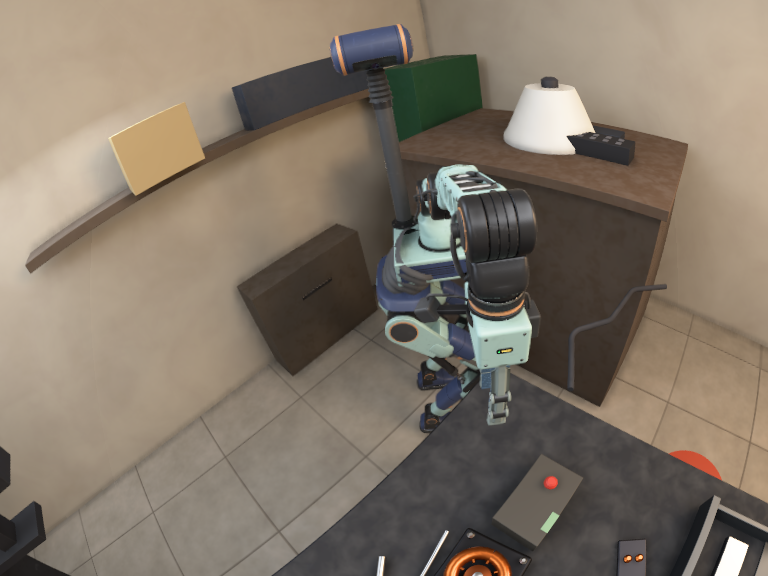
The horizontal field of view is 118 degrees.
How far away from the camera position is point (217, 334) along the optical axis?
1.746m

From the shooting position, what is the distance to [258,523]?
129.7 centimetres

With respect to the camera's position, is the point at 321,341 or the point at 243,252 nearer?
the point at 243,252

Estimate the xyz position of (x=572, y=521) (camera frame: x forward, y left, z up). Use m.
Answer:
(0.545, -0.354, -0.438)

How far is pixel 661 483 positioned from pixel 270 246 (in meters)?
1.800

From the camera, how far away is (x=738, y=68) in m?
0.866

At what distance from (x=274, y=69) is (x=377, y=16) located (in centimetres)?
72.2

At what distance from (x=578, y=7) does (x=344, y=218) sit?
66.84 inches

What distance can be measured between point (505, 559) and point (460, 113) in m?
1.923

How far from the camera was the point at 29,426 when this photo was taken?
1.093 metres

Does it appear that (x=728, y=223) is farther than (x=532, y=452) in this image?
Yes

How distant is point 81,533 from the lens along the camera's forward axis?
1219 mm

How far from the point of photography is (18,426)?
104.8cm

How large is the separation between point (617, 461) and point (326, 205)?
5.757ft

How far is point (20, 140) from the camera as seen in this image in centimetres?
82.0

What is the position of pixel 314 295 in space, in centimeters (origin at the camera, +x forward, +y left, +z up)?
(185.5, 34.9, -3.8)

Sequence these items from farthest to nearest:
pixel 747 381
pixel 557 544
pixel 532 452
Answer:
pixel 747 381, pixel 532 452, pixel 557 544

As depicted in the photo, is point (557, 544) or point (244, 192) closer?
point (557, 544)

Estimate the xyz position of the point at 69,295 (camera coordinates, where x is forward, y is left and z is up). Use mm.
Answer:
(1154, 1290, -31)

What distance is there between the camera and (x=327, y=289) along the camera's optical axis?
6.243ft

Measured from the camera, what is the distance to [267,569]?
1.129 metres

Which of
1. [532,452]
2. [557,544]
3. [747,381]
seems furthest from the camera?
[747,381]

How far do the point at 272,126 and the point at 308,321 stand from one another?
3.188 ft
